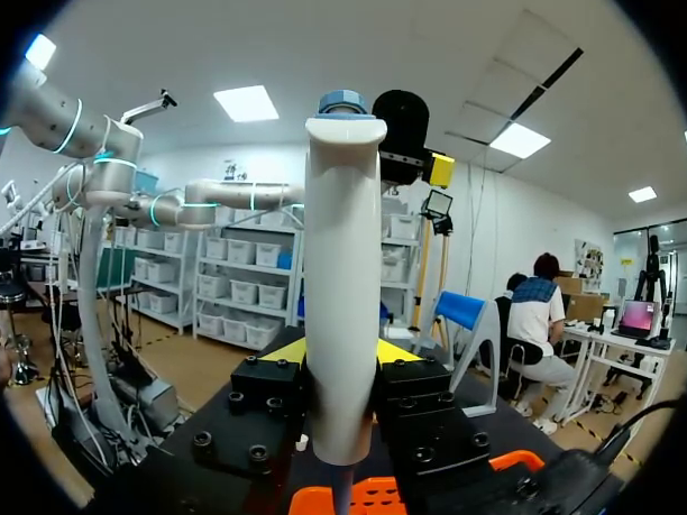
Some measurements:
Can you tell how far the pipette near (x=345, y=315) is from the camera? Answer: 7 centimetres
Distance from the pipette near (x=345, y=315) to pixel (x=489, y=321)? Answer: 45 centimetres
Depth reading at pixel (x=223, y=136)? Answer: 271 centimetres
What's the depth of pixel (x=191, y=394) in this frame? Answer: 125 centimetres
